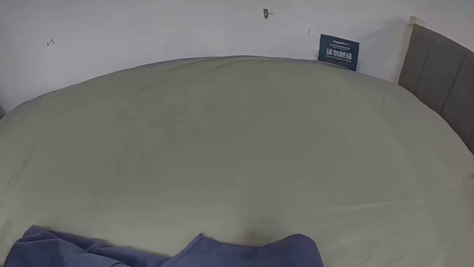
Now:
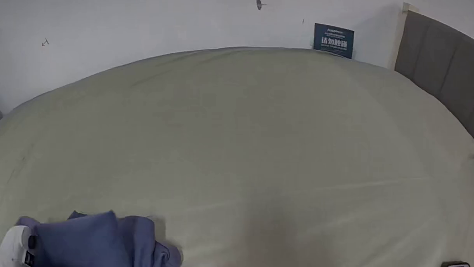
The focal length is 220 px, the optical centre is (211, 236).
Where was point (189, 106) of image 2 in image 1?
[192, 116]
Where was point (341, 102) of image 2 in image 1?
[344, 116]
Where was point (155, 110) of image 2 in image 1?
[158, 117]
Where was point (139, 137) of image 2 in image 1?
[141, 145]
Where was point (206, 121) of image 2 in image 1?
[208, 132]
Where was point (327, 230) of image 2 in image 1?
[325, 249]
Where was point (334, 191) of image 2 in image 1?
[334, 210]
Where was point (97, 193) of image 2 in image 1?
[96, 201]
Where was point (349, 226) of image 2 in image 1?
[346, 246]
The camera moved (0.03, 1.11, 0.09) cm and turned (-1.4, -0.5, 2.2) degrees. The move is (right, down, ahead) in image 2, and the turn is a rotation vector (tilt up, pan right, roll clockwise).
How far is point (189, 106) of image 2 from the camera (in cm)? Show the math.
Match in image 1: (192, 116)
Lens distortion: too large to triangulate
Depth ≈ 38.2 cm
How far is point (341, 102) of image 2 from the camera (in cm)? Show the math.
Match in image 1: (344, 116)
Lens distortion: too large to triangulate
Depth ≈ 35.1 cm
